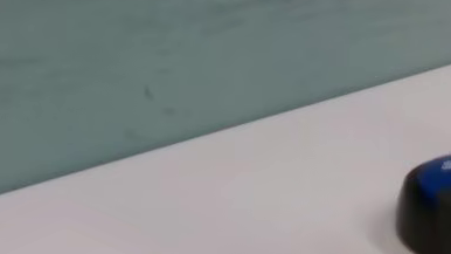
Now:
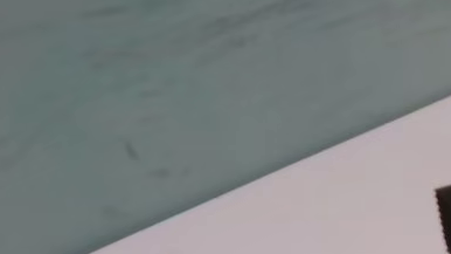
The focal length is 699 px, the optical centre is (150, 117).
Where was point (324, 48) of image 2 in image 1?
[297, 33]
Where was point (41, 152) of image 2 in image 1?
[83, 86]
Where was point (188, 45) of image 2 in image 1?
[194, 20]
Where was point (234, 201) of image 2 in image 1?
[218, 138]
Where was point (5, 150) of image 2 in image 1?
[58, 81]
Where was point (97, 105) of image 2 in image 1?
[125, 57]
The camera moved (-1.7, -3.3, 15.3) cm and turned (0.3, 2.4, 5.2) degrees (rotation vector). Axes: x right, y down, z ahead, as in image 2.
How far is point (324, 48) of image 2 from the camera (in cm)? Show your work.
Same point in image 1: (297, 33)
Lens distortion: small
Corrected for the turn = (297, 33) rotated by (-0.3, -2.4, -5.2) degrees = (259, 26)
Disparity in x = 259 - 324 = -65 px
Pixels from centre = 259 - 150 = 109 px
Depth = (focal length * move right - pixels from centre * move ahead) / disparity = (699 * (-1.7) - 109 * 15.3) / (-65) = (-1188.3 - 1667.7) / (-65) = -2856 / (-65) = 43.9 cm
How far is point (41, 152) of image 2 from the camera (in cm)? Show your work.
Same point in image 1: (83, 86)
Lens distortion: small
Corrected for the turn = (83, 86) rotated by (-0.3, -2.4, -5.2) degrees = (51, 97)
Disparity in y = 97 - 152 = -55 px
Pixels from centre = 97 - 117 = -20 px
Depth = (focal length * move down - pixels from centre * move ahead) / disparity = (699 * (-3.3) - (-20) * 15.3) / (-55) = (-2306.7 - (-306)) / (-55) = -2000.7 / (-55) = 36.4 cm
